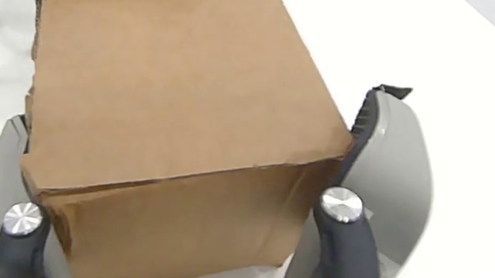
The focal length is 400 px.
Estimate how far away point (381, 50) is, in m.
0.244
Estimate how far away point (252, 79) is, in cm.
11.4
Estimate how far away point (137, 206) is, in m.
0.099
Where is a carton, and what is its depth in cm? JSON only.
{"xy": [166, 80], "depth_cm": 11.1}
